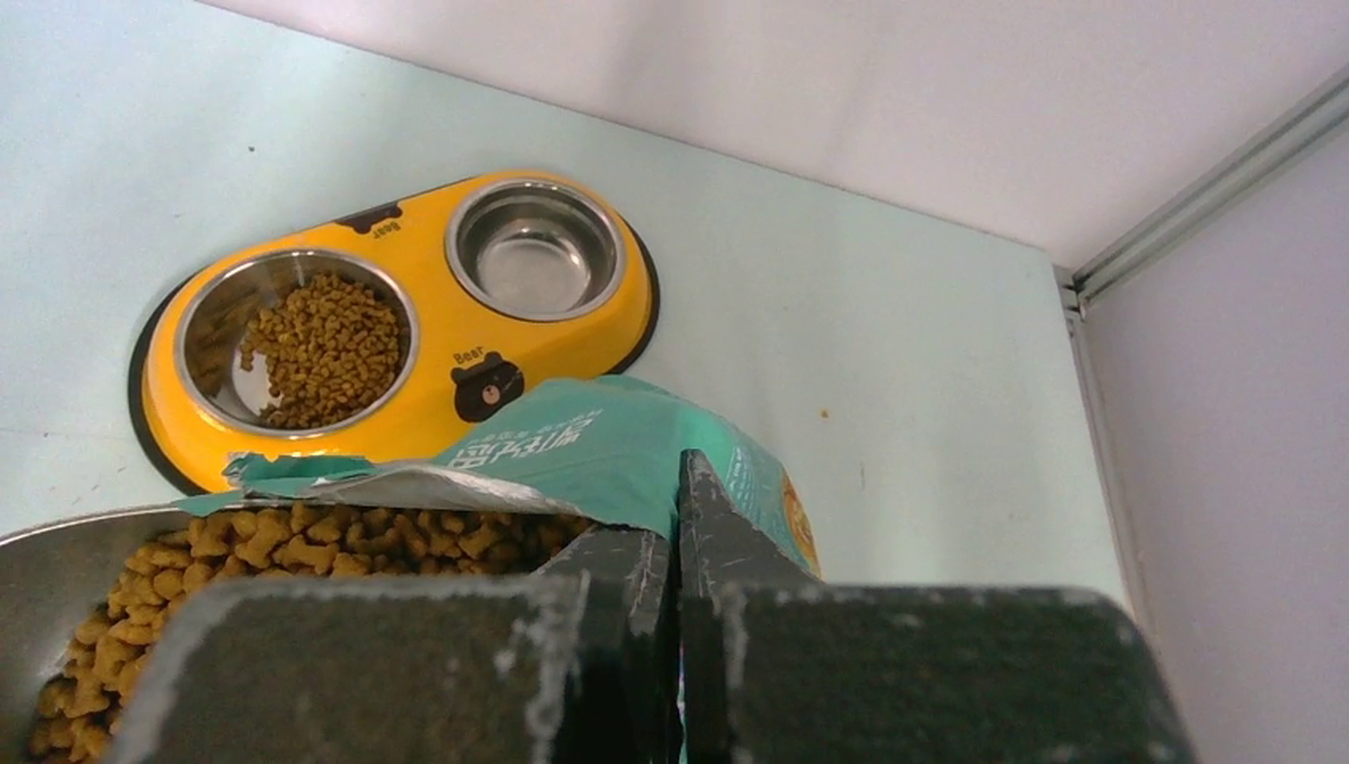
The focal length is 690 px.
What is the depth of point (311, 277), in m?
0.470
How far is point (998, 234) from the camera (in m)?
0.744
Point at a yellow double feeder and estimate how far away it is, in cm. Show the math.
Location: (374, 436)
Edge pixels: (132, 417), (646, 253)
Apparent span = √((646 − 132)² + (417 − 253)²) = 540 px
Real span ≈ 36.3 cm
Depth = focal length × real span / apparent span = 690 × 36.3 / 540 = 46.4 cm
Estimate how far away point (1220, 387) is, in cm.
61.1
